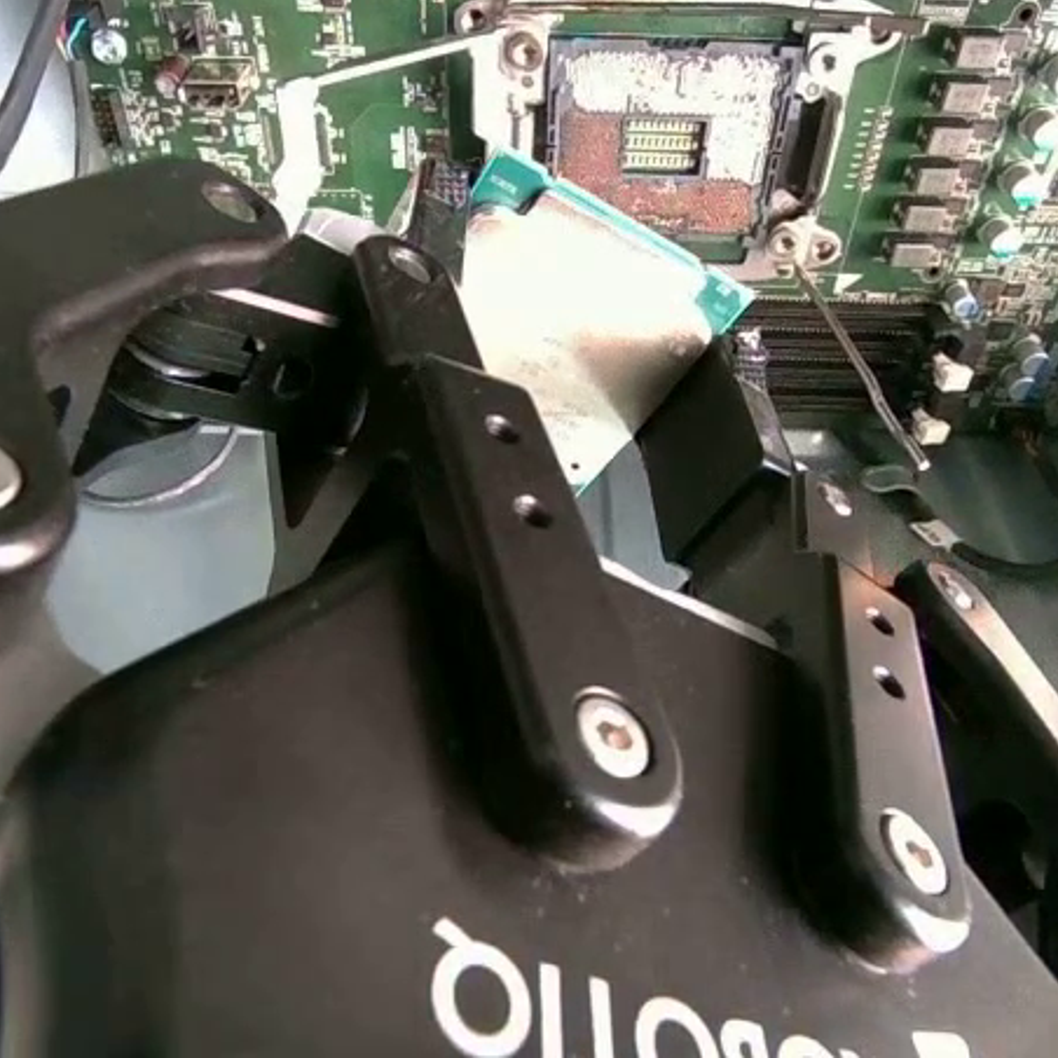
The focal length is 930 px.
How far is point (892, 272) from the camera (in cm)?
25.5
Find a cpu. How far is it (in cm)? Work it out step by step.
Location: (595, 324)
Edges: (472, 219), (666, 392)
Apparent size = √((666 - 472)² + (392 - 219)²) = 260 px
True size ≈ 4.1 cm
Depth = focal length × true size / apparent size = 930 × 4.1 / 260 = 14.7 cm
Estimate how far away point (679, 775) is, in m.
0.070
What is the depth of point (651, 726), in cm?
7.2
